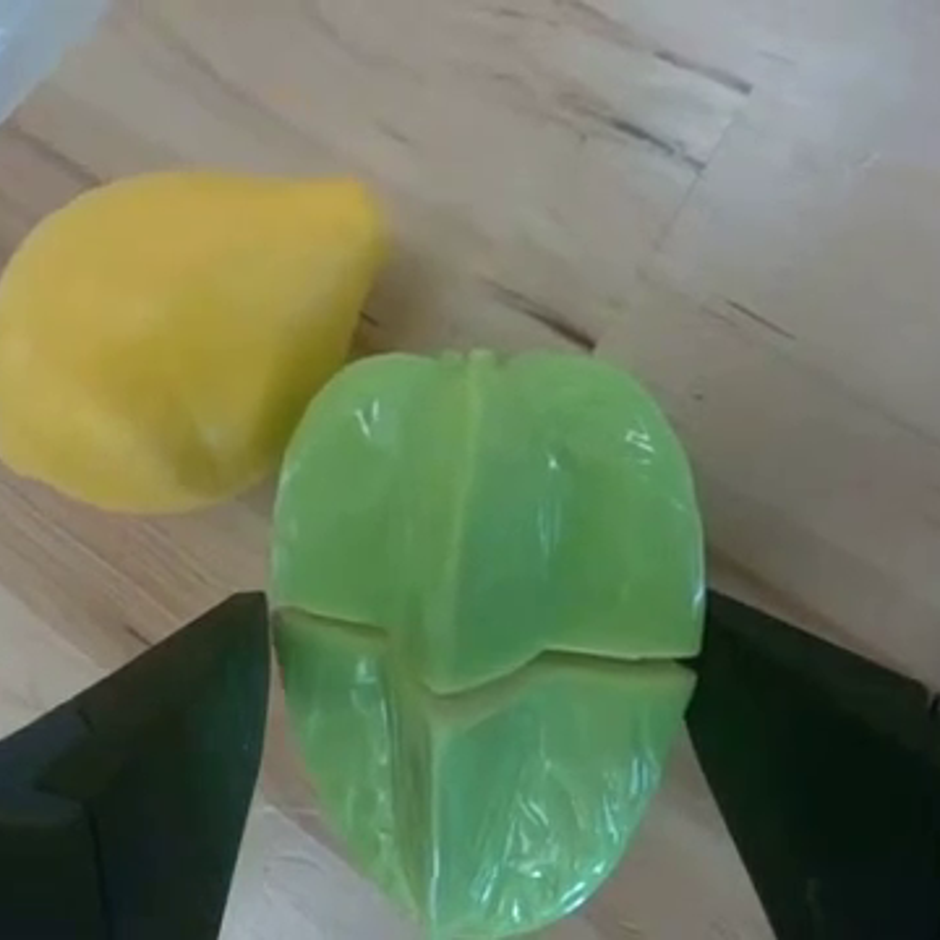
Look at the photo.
Prompt: I need to know whether the small yellow lemon-shaped toy is less than 10cm from the hand's fingertips. True or false?
Response: true

Prompt: Please say distance from gripper finger tip until the pale green segmented toy fruit. (Unit: cm)
Response: 2.4

